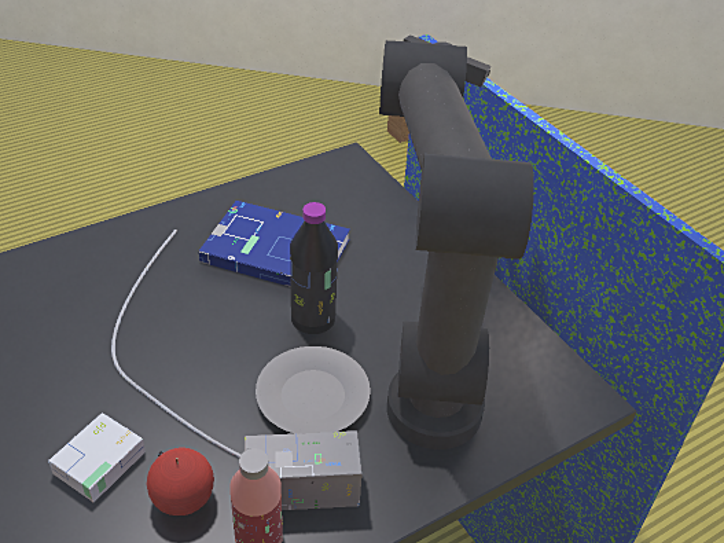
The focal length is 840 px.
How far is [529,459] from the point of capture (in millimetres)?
1081

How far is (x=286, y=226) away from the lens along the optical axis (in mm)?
1363

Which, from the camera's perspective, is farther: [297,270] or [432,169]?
[297,270]

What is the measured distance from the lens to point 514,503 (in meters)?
1.803

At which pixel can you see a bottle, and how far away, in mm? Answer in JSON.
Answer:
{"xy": [256, 506], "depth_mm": 890}

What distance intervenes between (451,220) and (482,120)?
0.690 meters

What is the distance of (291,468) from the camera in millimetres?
974

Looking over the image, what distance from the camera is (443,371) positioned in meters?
1.011

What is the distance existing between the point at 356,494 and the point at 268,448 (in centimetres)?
11.7

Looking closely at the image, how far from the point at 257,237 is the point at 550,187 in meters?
0.474

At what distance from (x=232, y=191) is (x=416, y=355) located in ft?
1.905

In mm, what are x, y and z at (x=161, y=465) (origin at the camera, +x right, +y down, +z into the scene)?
(-230, 222, 969)

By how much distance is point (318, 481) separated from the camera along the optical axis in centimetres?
97.6

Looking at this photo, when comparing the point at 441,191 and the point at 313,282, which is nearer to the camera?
the point at 441,191

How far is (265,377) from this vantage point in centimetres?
114.1

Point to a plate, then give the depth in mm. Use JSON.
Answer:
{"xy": [312, 391], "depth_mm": 1140}

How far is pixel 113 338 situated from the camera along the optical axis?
1.191 meters

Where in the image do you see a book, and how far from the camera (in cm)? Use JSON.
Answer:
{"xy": [258, 242], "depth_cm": 133.0}

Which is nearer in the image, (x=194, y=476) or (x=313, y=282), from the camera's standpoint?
(x=194, y=476)

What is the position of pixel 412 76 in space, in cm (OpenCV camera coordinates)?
(6.3, -24.0, 103.6)
